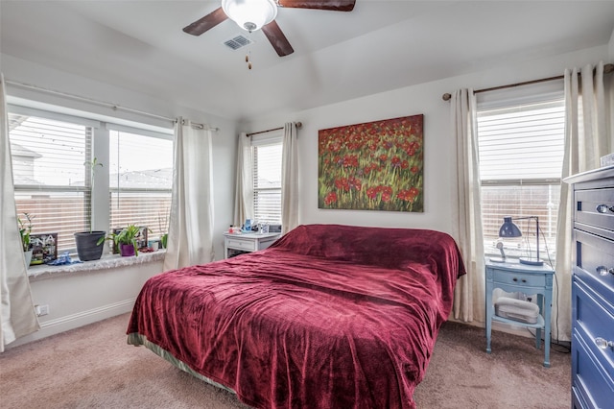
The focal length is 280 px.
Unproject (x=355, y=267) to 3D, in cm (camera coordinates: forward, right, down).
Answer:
(243, 41, 54)

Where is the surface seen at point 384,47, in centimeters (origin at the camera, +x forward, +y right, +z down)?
(259, 70, -143)

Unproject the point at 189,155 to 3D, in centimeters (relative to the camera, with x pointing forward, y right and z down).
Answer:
(366, -151, -63)

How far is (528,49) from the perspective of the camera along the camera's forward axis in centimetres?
238

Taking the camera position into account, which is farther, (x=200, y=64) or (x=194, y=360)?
(x=200, y=64)

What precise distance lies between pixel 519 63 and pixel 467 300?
2166 mm

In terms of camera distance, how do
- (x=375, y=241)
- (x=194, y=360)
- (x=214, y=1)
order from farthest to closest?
(x=375, y=241) → (x=214, y=1) → (x=194, y=360)

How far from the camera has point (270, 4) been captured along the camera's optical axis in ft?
5.08

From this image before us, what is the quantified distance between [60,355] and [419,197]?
3.46 meters

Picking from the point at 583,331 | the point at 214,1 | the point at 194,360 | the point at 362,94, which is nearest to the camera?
the point at 583,331

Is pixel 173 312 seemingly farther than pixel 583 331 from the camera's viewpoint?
Yes

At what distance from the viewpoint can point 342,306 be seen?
149 centimetres

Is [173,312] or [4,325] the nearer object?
[173,312]

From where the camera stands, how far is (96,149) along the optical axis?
3137 mm

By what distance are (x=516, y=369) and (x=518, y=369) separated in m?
0.01

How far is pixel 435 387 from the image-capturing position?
72.7 inches

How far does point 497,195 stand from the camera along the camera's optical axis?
2.67 m

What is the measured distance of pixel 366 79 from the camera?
3043mm

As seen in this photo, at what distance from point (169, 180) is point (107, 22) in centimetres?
190

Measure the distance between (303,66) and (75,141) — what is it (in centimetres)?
254

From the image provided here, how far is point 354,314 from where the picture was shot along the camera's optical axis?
138 centimetres

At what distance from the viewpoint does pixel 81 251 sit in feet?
9.37

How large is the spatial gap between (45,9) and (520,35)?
360 cm
